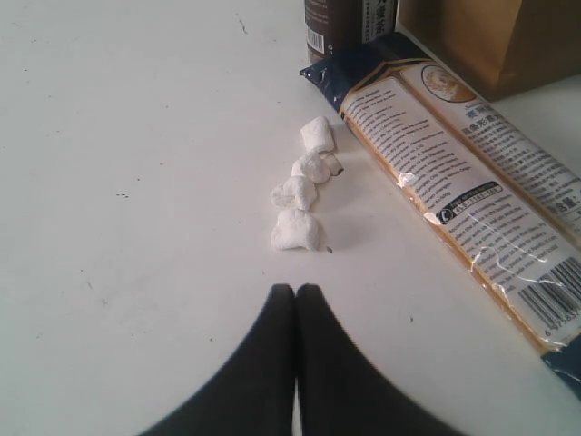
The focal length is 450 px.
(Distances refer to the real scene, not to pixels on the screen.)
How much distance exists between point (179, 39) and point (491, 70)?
284 mm

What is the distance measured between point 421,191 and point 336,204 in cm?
5.4

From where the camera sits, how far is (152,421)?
215 mm

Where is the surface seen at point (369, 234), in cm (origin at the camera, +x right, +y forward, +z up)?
(4.8, 27.1, -2.3)

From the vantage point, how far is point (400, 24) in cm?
41.1

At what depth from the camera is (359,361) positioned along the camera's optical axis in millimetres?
80

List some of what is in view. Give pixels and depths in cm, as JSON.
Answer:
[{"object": "silver-lidded dark jar", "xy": [349, 22], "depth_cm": 33.3}]

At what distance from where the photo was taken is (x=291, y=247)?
26.5cm

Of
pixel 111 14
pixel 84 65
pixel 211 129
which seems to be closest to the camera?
pixel 211 129

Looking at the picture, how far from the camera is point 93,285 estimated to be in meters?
0.27

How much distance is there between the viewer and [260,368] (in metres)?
0.08

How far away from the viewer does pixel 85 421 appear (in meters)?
0.22

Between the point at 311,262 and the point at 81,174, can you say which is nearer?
the point at 311,262

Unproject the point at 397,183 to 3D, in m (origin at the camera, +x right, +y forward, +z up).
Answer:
(0.067, 0.279, 0.009)

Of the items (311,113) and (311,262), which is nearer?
(311,262)

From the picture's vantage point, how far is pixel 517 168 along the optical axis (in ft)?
0.85

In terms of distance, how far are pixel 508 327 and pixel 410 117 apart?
0.14 meters

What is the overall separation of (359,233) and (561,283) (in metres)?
0.11
